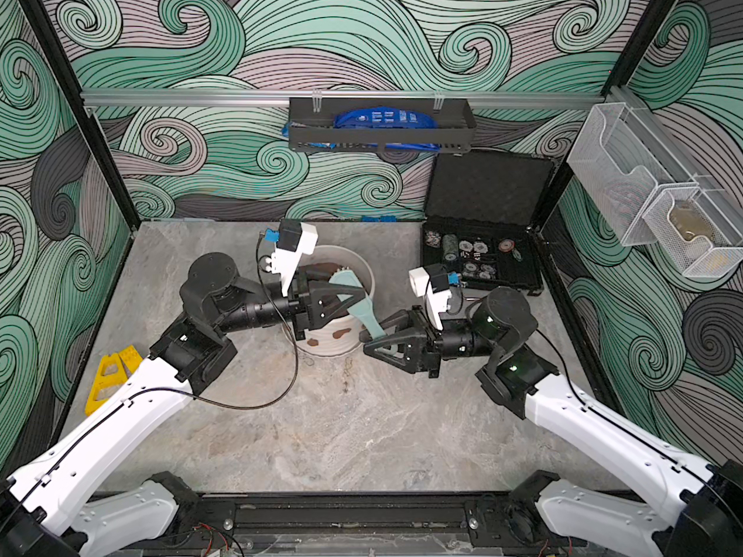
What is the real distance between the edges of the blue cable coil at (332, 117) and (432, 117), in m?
0.225
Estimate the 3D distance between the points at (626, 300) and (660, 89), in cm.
43.5
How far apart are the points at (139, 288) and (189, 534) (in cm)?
58.1
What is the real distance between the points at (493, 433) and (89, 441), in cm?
74.1
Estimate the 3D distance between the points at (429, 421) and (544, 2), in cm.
87.1
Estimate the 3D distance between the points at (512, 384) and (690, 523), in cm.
20.5
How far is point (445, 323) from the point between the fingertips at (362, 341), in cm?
12.0
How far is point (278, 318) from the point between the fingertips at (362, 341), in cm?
13.8
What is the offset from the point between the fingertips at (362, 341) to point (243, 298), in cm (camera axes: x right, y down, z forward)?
-15.6, -7.1, -8.3
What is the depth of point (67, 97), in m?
0.944
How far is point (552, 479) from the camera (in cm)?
66.1
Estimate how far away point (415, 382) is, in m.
0.927
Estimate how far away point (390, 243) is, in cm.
119.3
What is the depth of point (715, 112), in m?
0.720
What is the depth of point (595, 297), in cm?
103.4
